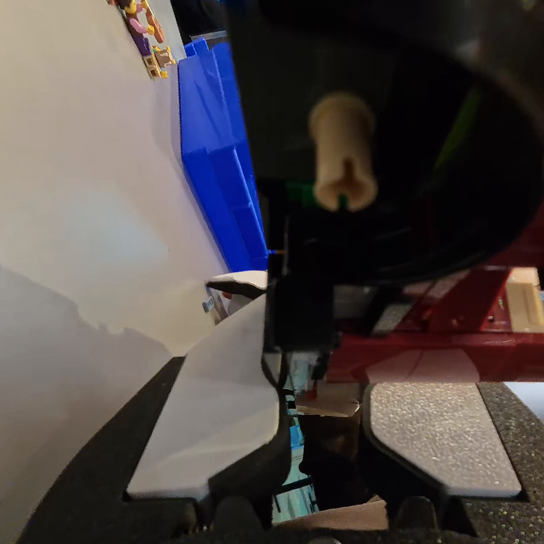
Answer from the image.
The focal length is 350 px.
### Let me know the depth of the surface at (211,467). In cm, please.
Roughly 6.4 centimeters.

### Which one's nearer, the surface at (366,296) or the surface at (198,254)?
The surface at (366,296).

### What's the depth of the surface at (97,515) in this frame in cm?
Roughly 5.9 centimeters.

